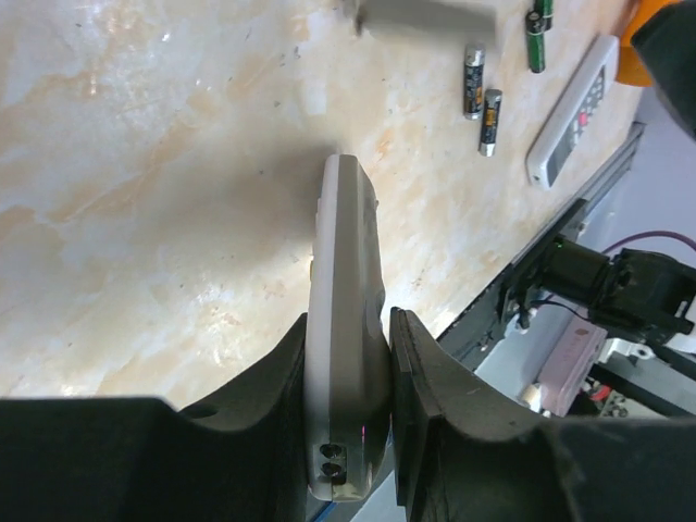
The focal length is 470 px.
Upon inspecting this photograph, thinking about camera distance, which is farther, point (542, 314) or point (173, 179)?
point (542, 314)

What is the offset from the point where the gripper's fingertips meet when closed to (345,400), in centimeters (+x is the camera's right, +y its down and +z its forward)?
(-0.4, 1.1, -4.8)

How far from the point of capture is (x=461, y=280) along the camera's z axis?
0.388 meters

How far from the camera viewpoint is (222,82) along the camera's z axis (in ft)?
0.501

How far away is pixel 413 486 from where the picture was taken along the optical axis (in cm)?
9.1

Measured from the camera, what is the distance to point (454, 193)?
31.1 centimetres

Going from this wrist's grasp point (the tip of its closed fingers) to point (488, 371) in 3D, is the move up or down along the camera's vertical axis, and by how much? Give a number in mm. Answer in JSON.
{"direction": "down", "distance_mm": 115}

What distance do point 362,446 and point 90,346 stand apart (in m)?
0.106

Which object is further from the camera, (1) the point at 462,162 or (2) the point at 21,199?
(1) the point at 462,162

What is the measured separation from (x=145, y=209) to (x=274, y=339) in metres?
0.102

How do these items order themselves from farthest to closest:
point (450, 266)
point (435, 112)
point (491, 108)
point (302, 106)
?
point (450, 266)
point (491, 108)
point (435, 112)
point (302, 106)

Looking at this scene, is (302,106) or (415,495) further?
(302,106)

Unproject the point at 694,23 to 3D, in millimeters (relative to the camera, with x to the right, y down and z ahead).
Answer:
(98, -67, 129)

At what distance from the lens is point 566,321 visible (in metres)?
0.833

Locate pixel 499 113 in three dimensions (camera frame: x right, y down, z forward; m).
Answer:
(0.102, -0.099, 0.312)

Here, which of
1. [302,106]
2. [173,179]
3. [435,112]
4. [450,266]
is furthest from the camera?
[450,266]

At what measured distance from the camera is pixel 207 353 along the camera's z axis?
201mm

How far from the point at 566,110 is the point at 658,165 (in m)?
0.430

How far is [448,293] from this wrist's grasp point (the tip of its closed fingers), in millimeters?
240

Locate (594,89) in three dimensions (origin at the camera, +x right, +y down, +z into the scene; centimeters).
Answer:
(20.7, -14.4, 38.7)

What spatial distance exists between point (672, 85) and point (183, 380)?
8.17 inches

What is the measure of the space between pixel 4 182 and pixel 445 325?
34.3cm

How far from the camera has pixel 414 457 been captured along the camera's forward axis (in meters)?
0.090

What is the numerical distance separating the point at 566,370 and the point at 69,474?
3.047ft

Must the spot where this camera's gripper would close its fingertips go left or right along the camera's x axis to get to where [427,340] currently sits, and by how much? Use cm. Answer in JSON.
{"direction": "right", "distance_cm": 1.8}

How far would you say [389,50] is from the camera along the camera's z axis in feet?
0.676

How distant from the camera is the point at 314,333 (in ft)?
0.370
